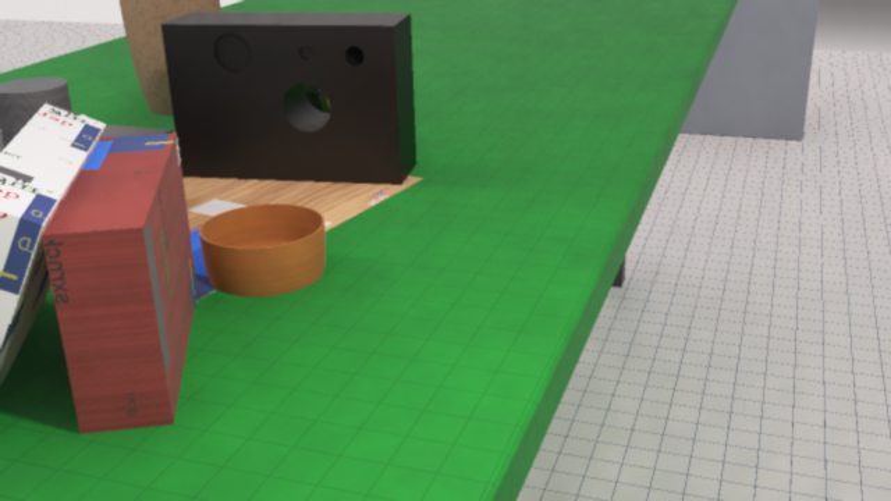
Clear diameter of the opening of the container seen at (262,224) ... 3 inches
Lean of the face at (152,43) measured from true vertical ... 5 degrees
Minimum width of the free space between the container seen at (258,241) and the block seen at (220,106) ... 5 inches
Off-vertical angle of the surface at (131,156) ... 90 degrees
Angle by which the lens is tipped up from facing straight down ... 67 degrees
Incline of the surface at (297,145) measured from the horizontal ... 90 degrees
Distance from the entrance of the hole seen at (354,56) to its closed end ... 1 inch
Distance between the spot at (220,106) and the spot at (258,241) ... 6 inches
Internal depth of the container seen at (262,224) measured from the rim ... 1 inch
